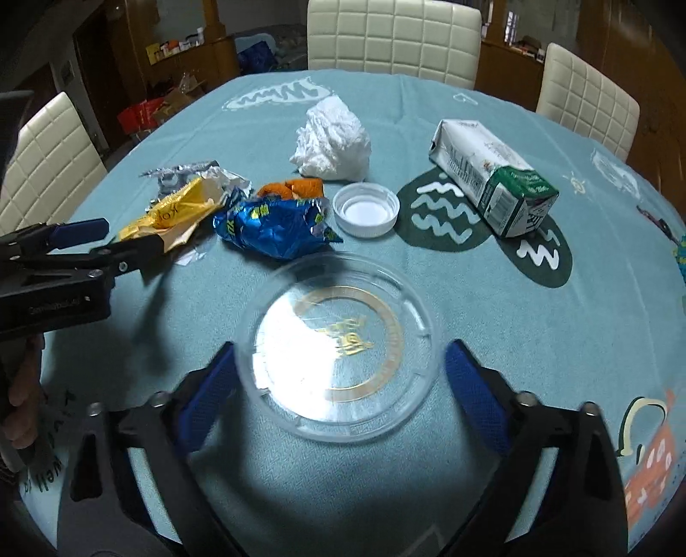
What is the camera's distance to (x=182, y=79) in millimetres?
1422

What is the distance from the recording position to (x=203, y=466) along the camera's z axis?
0.273 feet

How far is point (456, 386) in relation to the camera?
98mm

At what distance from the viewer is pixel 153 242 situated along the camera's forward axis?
12.6 cm

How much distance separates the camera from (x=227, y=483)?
80 millimetres

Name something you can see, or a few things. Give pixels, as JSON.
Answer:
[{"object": "clear lid", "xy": [338, 355]}]

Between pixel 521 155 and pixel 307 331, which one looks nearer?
pixel 307 331

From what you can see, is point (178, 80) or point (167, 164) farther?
point (178, 80)

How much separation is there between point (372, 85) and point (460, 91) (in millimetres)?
170

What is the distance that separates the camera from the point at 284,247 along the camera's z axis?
4.82 inches

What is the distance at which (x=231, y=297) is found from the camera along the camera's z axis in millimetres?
133

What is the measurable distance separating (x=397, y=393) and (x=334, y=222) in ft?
0.346

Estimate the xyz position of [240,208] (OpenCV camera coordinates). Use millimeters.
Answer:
(-53, -35, 128)

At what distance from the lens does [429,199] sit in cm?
17.4

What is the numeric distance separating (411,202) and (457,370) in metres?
0.115

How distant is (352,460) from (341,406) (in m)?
0.025

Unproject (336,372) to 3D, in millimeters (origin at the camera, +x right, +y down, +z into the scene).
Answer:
(-2, 43, 111)
